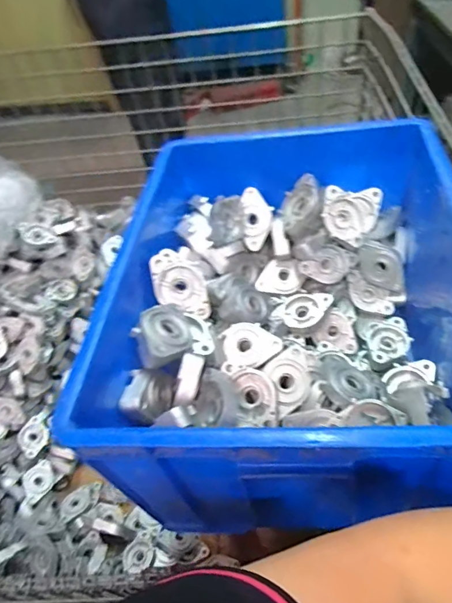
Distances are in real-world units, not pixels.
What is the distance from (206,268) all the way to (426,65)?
1.448 metres

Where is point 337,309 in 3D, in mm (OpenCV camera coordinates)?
(190, 15, 680)

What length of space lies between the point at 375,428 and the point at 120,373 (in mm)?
285

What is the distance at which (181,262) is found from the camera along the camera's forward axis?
0.573 metres

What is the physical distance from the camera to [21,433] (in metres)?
1.077

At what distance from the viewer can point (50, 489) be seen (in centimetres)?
103.5

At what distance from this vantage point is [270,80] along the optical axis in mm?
1081

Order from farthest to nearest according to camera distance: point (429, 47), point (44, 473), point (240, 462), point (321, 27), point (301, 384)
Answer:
point (429, 47) > point (44, 473) > point (321, 27) > point (301, 384) > point (240, 462)

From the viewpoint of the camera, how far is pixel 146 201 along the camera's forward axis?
592 mm

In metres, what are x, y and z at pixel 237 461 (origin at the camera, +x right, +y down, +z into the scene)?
(0.011, 0.136, 0.340)

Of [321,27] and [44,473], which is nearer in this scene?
[321,27]

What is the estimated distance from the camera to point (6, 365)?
1083 mm

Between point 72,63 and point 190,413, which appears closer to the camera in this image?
point 190,413

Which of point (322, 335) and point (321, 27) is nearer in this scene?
point (322, 335)

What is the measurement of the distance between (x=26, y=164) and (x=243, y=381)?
0.989 m

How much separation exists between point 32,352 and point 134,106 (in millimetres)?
681

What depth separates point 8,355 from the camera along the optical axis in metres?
1.082

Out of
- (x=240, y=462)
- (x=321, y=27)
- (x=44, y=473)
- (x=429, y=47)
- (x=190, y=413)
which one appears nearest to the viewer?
(x=240, y=462)

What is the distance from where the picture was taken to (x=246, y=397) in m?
0.515

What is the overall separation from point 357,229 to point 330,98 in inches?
22.11

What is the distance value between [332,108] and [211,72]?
0.311 metres

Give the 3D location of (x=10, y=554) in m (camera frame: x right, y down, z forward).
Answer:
(-0.443, 0.526, 0.854)

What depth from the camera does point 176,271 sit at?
574 millimetres
